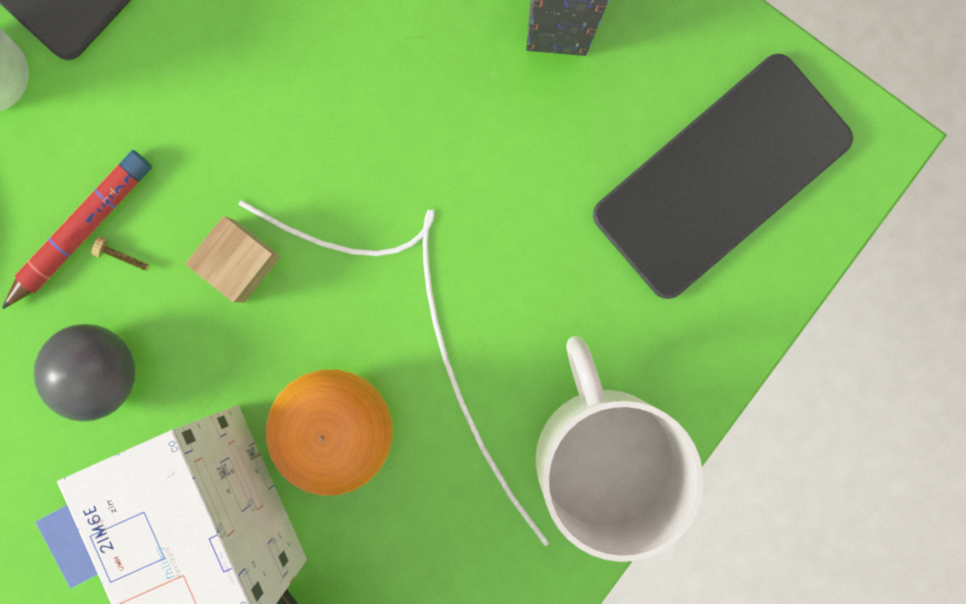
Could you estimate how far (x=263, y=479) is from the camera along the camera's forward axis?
756 millimetres

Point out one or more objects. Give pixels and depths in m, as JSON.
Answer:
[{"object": "phone", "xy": [722, 176], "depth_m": 0.771}, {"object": "ball", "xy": [84, 372], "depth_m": 0.723}]

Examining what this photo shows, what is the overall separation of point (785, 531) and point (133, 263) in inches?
39.36

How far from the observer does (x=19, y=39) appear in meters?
0.78

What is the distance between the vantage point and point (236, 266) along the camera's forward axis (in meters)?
0.74

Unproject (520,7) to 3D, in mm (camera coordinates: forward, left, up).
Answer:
(780, -23, 178)

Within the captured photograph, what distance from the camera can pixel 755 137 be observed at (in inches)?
30.37

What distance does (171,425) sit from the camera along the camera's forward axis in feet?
2.56

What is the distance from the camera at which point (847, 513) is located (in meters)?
1.54

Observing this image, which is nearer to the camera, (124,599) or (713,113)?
(124,599)

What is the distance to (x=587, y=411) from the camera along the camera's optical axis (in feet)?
2.23

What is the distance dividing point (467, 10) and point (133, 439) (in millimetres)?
328

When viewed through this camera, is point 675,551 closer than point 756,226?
No

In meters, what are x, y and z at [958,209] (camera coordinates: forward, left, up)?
(1.541, -0.568, 0.110)

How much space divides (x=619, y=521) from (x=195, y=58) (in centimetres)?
37.8

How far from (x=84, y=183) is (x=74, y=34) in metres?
0.09

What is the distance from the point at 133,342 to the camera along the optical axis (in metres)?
0.78

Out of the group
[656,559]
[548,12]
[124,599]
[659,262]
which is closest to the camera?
[124,599]
